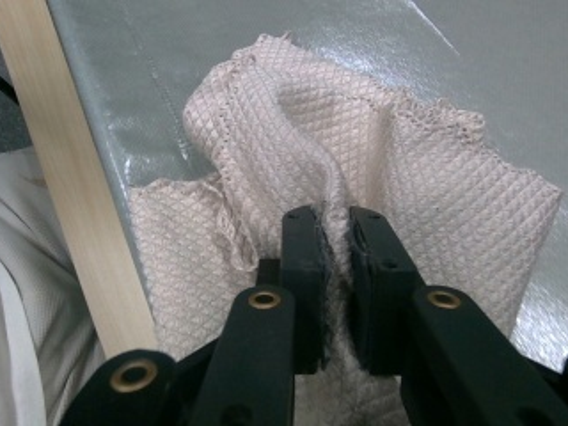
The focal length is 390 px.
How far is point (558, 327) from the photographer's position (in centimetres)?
27.5

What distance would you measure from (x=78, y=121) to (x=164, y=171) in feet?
0.376

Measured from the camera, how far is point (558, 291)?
28.6 cm

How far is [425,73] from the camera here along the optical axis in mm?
387

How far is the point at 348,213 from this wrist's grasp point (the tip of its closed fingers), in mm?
21

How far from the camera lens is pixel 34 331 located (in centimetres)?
32.0

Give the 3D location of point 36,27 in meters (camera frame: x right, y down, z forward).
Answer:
(-0.279, -0.209, 0.440)

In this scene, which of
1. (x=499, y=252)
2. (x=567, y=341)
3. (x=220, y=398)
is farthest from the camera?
(x=567, y=341)

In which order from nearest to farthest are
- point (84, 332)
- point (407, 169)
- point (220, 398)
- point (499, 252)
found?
point (220, 398) → point (499, 252) → point (407, 169) → point (84, 332)

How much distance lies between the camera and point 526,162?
337 mm

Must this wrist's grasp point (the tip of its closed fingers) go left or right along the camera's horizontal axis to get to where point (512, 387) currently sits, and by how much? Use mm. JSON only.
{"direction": "right", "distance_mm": 20}

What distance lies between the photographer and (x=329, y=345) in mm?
96

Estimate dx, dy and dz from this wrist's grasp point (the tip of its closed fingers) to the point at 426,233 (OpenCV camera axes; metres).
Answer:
(0.044, 0.002, 0.039)

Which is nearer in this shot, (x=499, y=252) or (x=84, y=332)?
(x=499, y=252)

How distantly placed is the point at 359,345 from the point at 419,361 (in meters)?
0.017

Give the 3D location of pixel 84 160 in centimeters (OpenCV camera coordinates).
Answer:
(-18.2, -4.8, 35.7)

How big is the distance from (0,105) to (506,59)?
4.557 feet

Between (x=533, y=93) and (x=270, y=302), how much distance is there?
41.0cm

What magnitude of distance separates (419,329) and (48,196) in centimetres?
43.1

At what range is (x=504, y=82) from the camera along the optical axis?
378 mm

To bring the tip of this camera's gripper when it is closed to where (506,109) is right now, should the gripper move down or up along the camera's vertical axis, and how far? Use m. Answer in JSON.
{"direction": "up", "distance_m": 0.107}

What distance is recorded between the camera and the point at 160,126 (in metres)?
0.362

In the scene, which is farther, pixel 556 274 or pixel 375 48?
pixel 375 48

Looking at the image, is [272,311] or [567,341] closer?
[272,311]

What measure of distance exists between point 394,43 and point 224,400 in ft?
1.405

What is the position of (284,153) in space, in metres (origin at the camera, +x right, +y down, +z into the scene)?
(0.001, -0.025, 0.164)

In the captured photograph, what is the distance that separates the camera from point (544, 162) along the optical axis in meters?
0.336
